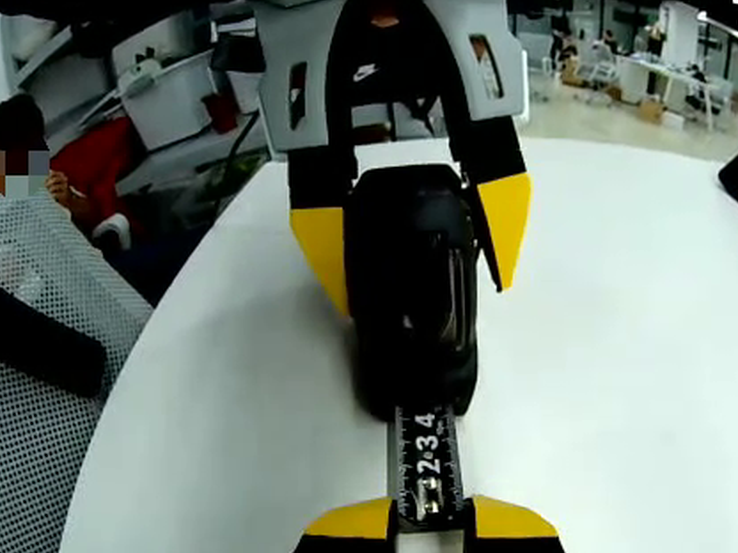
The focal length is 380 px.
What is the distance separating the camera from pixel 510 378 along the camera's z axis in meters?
0.160

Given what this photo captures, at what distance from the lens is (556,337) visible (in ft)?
0.561

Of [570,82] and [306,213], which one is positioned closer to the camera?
[306,213]

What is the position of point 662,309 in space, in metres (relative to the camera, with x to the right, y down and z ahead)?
(0.167, 0.015, 0.167)

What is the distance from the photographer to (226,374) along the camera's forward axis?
0.646 ft

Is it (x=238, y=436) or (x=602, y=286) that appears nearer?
(x=238, y=436)

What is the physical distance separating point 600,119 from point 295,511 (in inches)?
140.31

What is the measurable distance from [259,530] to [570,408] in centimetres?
14.4

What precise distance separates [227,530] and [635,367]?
0.668ft

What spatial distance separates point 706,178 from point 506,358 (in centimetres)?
39.0

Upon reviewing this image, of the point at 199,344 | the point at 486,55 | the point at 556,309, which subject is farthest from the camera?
the point at 199,344

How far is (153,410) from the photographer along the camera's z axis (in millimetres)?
184

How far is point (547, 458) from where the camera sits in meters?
0.124

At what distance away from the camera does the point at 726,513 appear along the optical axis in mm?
76

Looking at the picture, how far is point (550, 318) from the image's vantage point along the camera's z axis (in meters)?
0.182

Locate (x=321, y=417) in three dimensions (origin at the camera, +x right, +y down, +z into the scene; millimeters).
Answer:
(-23, 64, 165)

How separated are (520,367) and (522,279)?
0.066 m

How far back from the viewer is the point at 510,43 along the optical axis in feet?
0.367

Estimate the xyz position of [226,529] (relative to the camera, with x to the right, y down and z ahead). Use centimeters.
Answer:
(-6.6, 10.3, 12.5)

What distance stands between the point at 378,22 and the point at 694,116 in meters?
4.691

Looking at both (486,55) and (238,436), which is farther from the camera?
(238,436)

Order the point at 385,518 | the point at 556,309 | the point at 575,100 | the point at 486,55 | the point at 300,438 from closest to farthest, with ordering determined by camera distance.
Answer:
the point at 385,518 < the point at 486,55 < the point at 300,438 < the point at 556,309 < the point at 575,100

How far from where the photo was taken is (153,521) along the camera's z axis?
128mm
